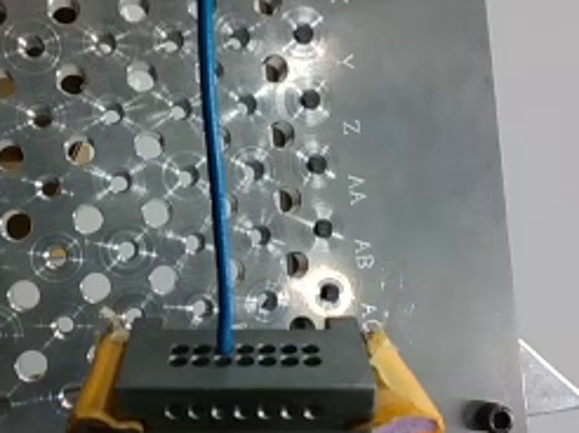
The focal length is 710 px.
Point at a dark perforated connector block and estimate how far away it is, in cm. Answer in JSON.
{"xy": [290, 384], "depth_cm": 11.1}
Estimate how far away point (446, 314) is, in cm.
22.7
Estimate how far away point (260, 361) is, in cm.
11.8
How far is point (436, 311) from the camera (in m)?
0.226
